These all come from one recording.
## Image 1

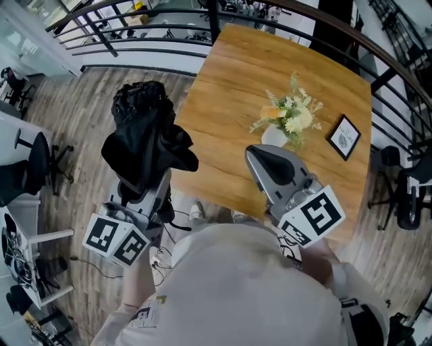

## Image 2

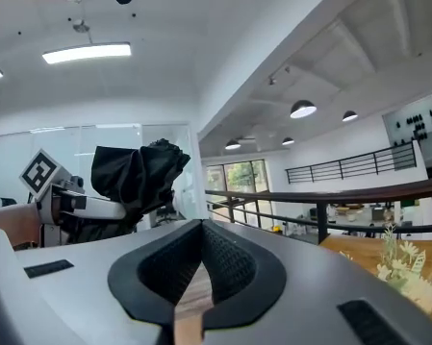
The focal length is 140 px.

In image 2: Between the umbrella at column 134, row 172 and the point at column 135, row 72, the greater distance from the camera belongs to the point at column 135, row 72.
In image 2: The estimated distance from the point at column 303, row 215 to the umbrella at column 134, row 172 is 8.85 m.
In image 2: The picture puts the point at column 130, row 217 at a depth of 0.19 m.
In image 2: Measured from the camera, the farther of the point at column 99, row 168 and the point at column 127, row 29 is the point at column 127, row 29.
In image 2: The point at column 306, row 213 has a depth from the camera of 7.33 m.
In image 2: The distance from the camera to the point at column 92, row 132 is 1.95 m.
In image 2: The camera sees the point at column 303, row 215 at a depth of 7.23 m.
